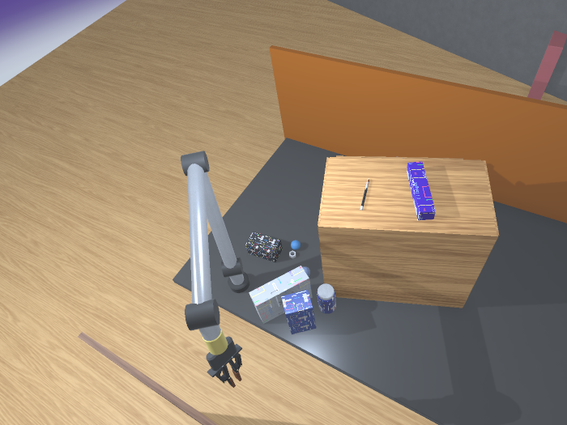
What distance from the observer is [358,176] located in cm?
126.1

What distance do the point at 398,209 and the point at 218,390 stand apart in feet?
5.310

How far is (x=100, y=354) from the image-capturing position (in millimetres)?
2463

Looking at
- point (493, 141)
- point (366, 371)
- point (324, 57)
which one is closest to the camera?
point (366, 371)

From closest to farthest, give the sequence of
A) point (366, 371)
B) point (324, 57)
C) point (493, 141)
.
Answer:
point (366, 371), point (493, 141), point (324, 57)

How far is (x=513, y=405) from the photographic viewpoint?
121.0 cm

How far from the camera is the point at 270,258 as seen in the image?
1.620 metres

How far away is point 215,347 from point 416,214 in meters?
0.647

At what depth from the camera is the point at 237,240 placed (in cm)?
172.2

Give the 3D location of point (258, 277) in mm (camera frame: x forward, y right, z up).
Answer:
(1597, -97, -254)

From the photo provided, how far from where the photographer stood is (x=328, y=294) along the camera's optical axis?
54.26 inches

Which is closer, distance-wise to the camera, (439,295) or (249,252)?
(439,295)

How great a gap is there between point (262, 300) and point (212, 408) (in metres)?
1.162

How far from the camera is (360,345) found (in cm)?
138.1

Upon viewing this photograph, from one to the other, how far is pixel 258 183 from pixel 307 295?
728mm

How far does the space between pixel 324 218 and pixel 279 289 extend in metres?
0.345

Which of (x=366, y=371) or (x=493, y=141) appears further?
(x=493, y=141)

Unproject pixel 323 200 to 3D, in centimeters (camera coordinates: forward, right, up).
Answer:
(122.2, 12.0, 3.6)

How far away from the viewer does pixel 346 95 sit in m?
1.675

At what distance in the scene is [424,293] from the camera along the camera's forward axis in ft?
4.510

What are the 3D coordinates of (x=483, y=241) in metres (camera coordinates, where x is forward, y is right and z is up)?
(1.098, 0.539, -0.079)

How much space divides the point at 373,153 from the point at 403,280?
70.5cm
